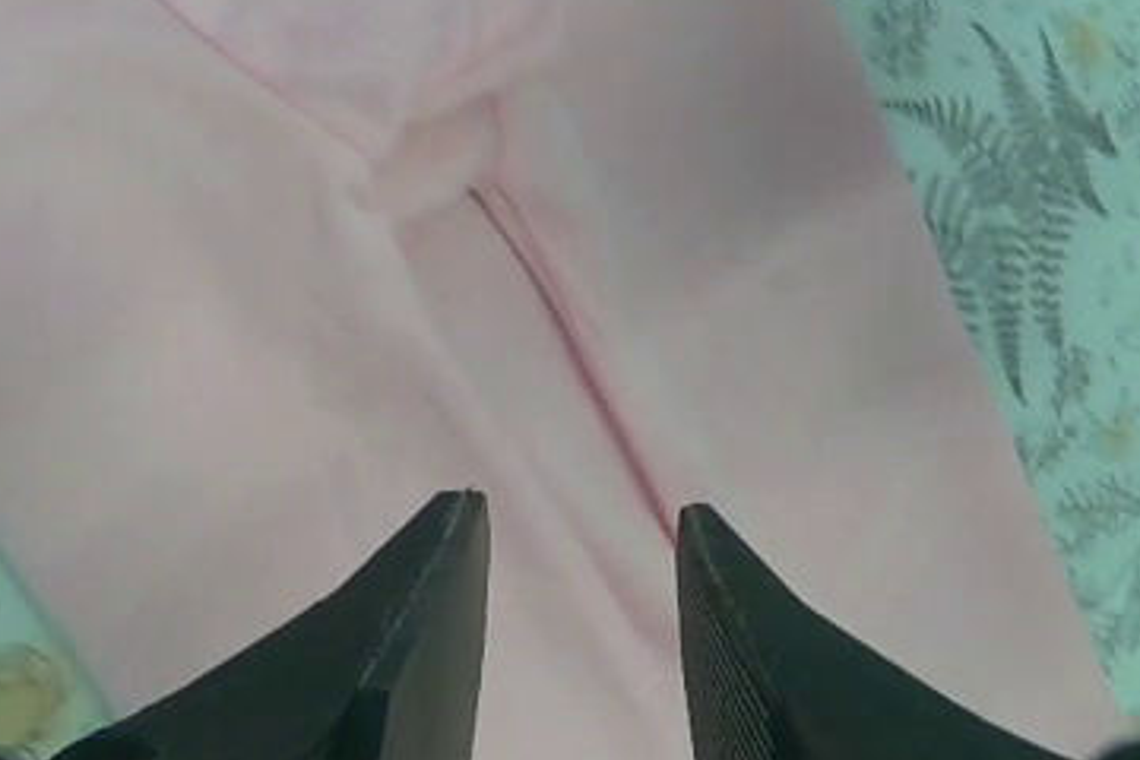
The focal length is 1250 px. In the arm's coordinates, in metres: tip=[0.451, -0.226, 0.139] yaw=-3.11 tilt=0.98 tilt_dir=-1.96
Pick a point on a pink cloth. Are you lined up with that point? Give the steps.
Pink cloth: at (261, 42)
Where the gripper would land if it went straight down: (267, 451)
Offset right in the image ≈ -0.001 m
Offset up in the image ≈ 0.082 m
Image right, in the arm's axes = (cos(yaw), sin(yaw)) = (cos(-3.11), sin(-3.11)) = (-1.000, -0.032)
Image up, in the arm's axes = (-sin(yaw), cos(yaw)) = (0.032, -1.000)
Move = offset right * image right + offset up * image up = -0.001 * (-1.000, -0.032) + 0.082 * (0.032, -1.000) = (0.004, -0.082) m
Goal = tip + move = (0.451, -0.226) + (0.004, -0.082) = (0.455, -0.308) m
Distance to move = sqrt(0.004^2 + (-0.082)^2) = 0.082 m
Lined up (within 0.02 m)? 0.082 >= 0.02, so no
